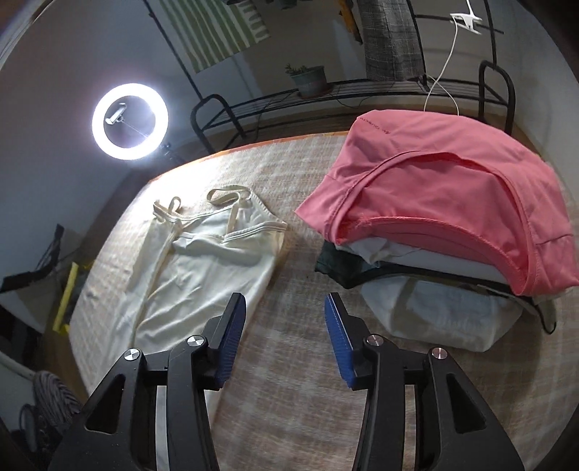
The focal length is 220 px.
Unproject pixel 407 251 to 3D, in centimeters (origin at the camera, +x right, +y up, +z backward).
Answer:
(9.4, -0.8, -15.2)

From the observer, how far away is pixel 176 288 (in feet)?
0.923

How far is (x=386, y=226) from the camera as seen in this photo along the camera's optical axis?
154mm

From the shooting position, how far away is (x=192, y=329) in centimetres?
23.0

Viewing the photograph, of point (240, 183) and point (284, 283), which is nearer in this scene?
point (284, 283)

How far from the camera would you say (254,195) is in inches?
13.21

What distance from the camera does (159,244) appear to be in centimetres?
35.8

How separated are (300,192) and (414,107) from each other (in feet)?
3.594

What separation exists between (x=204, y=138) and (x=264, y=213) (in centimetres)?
100.2

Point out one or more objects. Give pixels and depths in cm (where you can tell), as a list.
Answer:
- lit ring light (129, 121)
- pink garment (434, 188): 14.3 cm
- black metal rack (325, 94): 77.4 cm
- potted plant (307, 79): 73.1 cm

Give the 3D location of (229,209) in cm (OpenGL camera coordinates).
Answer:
(-8.6, 4.9, -34.1)

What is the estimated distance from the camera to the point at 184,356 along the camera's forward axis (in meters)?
0.065

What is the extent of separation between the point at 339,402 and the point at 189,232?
0.329 metres

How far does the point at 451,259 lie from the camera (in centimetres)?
13.3

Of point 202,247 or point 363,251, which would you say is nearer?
point 363,251

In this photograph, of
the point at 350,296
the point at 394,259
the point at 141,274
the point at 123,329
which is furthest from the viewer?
the point at 141,274

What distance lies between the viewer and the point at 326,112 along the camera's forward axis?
1.097m

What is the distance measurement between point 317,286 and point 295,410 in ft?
0.400
